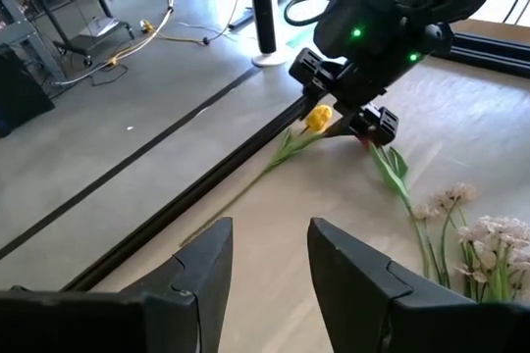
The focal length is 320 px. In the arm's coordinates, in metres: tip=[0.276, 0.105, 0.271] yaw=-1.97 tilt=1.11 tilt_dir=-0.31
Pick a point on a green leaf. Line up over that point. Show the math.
Green leaf: pixel (397, 162)
Spot straight below the gripper: below the image
Offset right in the image ≈ 0.187 m
Offset up in the image ≈ 0.273 m
Image right, in the arm's axes = (cos(yaw), sin(yaw)) = (cos(-1.97), sin(-1.97)) = (-0.389, -0.921)
Image up, in the arm's axes = (-sin(yaw), cos(yaw)) = (0.921, -0.389)
Move = offset right * image right + offset up * image up = 0.187 * (-0.389, -0.921) + 0.273 * (0.921, -0.389) = (0.179, -0.278) m
Goal = tip + move = (0.276, 0.105) + (0.179, -0.278) = (0.455, -0.173) m
Distance to move = sqrt(0.179^2 + (-0.278)^2) = 0.331 m
Lined up already (within 0.02 m)? 0.331 >= 0.02, so no
